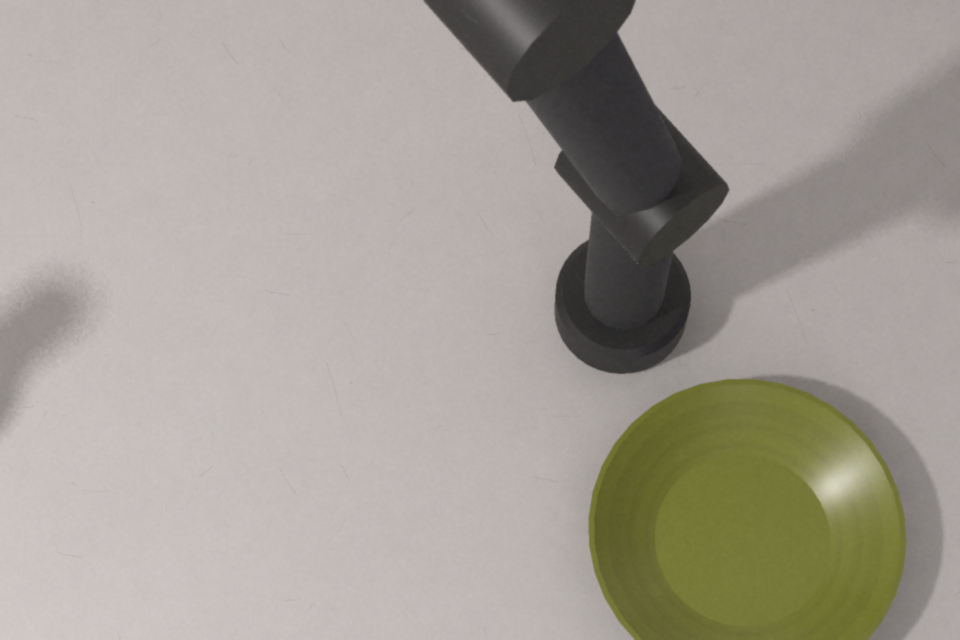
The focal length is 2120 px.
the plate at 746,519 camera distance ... 1129 millimetres.
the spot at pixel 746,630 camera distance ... 1109 millimetres.
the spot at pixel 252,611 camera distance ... 1121 millimetres.
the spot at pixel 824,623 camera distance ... 1103 millimetres.
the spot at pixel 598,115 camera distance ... 797 millimetres.
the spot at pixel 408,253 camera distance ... 1184 millimetres.
